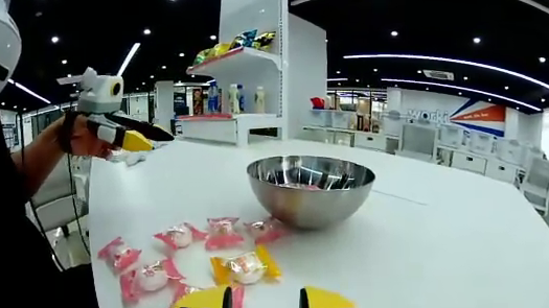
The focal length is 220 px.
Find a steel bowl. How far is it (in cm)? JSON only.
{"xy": [305, 191], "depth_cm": 25.2}
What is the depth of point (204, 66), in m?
1.288
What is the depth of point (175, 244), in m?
0.267
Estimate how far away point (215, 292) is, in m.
0.091
